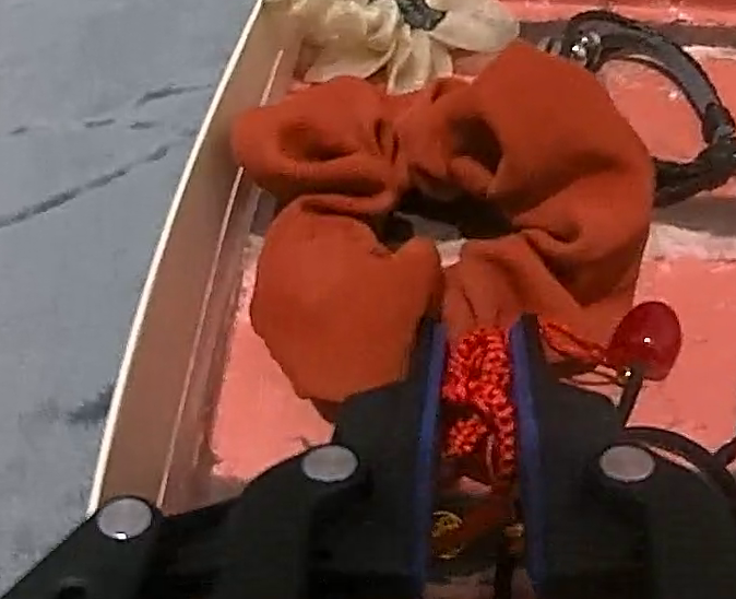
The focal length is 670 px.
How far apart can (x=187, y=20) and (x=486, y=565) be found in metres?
0.209

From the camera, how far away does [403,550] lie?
0.236ft

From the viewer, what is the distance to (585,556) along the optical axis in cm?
6.9

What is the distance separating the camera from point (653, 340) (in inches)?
5.19

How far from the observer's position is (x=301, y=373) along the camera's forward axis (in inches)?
4.88

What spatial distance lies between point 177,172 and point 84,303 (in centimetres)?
4.8

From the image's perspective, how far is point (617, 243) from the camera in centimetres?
11.7

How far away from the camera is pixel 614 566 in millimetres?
67

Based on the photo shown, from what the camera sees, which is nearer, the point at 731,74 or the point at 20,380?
the point at 20,380

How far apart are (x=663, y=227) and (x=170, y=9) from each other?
195 mm

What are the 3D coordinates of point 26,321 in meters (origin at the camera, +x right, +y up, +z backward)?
(-0.092, -0.010, -0.165)

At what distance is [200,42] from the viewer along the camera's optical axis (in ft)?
0.729

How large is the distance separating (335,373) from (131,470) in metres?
0.041

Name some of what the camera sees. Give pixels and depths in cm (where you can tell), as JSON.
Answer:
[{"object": "red bead", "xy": [652, 339], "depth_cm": 13.2}, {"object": "orange scrunchie", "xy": [439, 208]}, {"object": "black leather bracelet", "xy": [679, 109]}, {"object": "red braided cord bracelet", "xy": [477, 404]}, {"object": "white-rimmed tray", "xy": [166, 251], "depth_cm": 13.0}]

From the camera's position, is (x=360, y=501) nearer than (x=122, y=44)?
Yes

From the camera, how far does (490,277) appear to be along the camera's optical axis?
11.8 centimetres

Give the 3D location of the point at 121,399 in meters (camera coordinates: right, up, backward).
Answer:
(-0.043, -0.019, -0.112)

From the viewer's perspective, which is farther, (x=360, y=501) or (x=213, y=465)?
(x=213, y=465)
